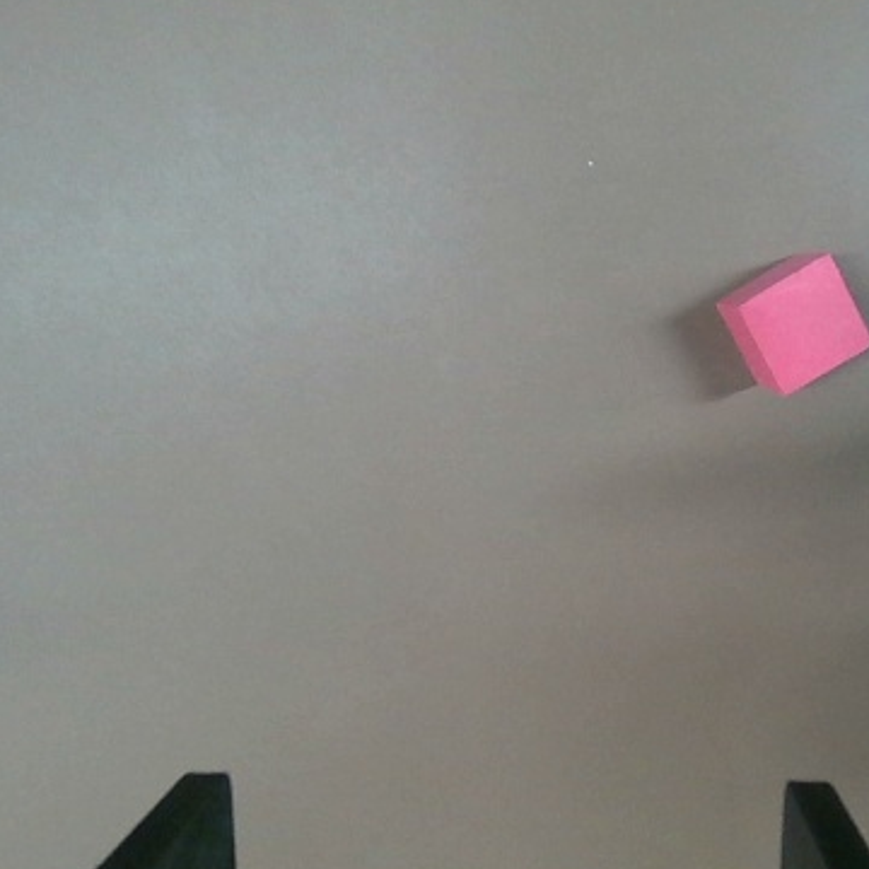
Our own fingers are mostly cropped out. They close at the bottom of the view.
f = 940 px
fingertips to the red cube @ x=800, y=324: 0.42 m
